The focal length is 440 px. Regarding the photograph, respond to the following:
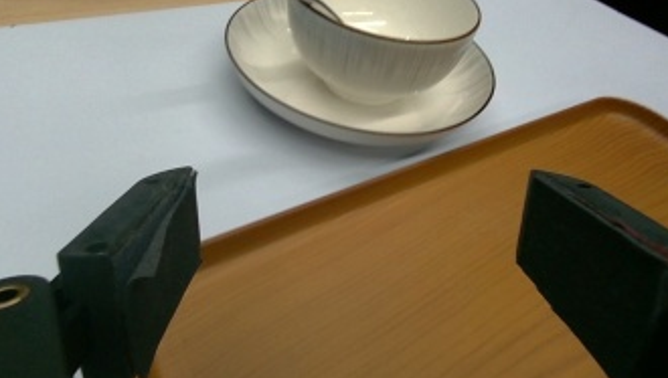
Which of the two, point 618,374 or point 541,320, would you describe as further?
point 541,320

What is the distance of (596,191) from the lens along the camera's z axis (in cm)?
8.9

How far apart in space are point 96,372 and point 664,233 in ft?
0.31

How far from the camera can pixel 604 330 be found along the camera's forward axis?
7.9 centimetres

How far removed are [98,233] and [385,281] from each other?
209 mm

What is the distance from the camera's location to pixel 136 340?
6.8 centimetres

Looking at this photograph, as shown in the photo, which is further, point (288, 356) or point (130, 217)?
point (288, 356)

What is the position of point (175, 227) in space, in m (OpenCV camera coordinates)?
(-0.030, 0.007, 0.081)

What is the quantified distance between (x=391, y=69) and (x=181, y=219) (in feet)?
0.83

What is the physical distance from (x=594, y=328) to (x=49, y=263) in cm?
25.7

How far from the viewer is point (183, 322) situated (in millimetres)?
223

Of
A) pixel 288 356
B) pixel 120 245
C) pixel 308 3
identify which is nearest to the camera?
pixel 120 245

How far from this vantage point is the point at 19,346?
0.05m

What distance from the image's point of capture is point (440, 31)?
1.195ft

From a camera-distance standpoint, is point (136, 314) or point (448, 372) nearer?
point (136, 314)

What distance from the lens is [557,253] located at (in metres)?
0.09

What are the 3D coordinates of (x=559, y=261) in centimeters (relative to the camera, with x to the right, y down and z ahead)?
(4.4, 1.4, 8.9)

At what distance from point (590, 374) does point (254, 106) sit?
11.24 inches

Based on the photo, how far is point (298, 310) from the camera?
0.24 meters

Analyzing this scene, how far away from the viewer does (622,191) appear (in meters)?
0.35

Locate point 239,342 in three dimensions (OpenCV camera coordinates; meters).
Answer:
(-0.048, 0.077, 0.222)

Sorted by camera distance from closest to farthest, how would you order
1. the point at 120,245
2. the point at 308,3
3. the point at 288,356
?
the point at 120,245 < the point at 288,356 < the point at 308,3

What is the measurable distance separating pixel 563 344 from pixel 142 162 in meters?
0.28
